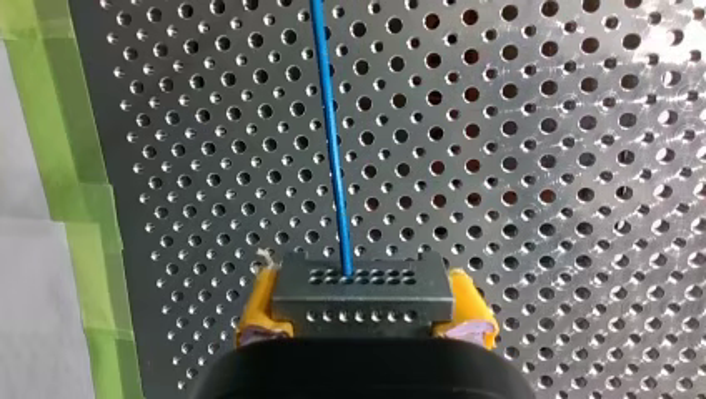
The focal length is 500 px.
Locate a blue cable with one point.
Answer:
(332,142)

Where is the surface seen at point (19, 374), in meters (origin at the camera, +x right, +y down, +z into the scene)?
(-0.271, 0.130, 0.404)

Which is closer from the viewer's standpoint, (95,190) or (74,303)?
(95,190)

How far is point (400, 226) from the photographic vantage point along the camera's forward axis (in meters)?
0.31

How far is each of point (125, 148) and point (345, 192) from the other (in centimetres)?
14.5

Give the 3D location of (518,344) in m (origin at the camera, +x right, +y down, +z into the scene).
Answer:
(0.102, 0.082, 0.314)

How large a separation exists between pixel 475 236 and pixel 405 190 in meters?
0.05

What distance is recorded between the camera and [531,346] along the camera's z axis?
31.3cm

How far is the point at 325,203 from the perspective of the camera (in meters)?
0.31

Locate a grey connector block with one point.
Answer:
(363,288)

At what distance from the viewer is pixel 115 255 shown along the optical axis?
1.137ft

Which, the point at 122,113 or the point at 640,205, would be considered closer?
the point at 640,205

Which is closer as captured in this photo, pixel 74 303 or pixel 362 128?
pixel 362 128

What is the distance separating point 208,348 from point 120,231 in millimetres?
101

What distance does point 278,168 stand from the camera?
12.18 inches

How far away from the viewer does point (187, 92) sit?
1.003 ft

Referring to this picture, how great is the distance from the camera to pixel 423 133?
288mm

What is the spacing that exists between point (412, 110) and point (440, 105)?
0.053 ft

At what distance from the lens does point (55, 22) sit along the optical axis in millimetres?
308
